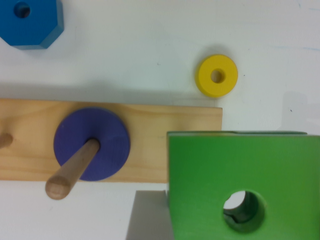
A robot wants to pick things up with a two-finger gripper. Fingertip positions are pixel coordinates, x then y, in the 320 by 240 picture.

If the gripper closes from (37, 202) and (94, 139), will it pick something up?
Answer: Yes

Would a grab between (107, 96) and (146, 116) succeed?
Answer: No

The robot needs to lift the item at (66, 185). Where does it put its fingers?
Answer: [[39, 163], [88, 195]]

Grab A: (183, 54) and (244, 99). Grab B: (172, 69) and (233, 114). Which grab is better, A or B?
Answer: A

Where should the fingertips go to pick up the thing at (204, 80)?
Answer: [[206, 47], [223, 105]]

